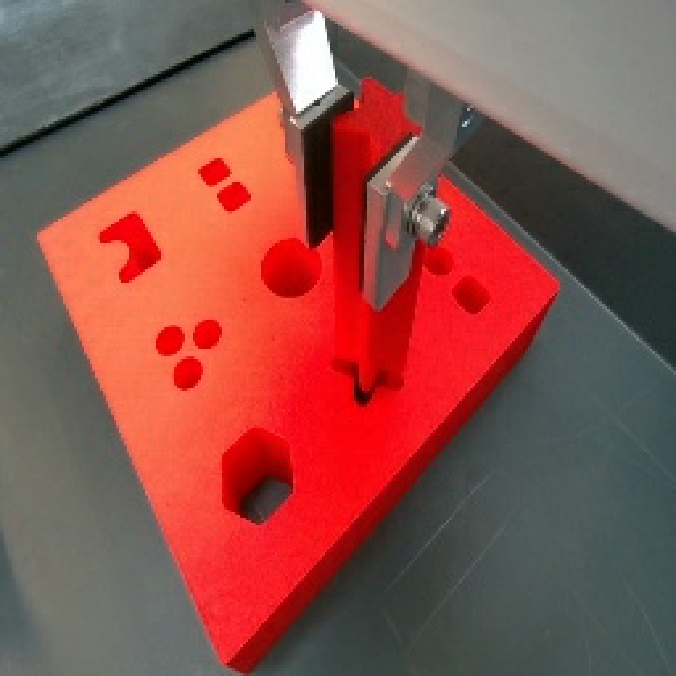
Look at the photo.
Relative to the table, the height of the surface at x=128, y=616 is 0.00 m.
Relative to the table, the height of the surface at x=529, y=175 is 0.03 m.
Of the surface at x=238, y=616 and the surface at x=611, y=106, the surface at x=611, y=106 is higher.
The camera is 0.23 m above the table.
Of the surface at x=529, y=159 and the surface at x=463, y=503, the surface at x=529, y=159 is higher.
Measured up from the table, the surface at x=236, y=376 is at 0.05 m.
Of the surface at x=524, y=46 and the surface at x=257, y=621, the surface at x=257, y=621 is lower.
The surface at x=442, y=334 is 0.05 m above the table.
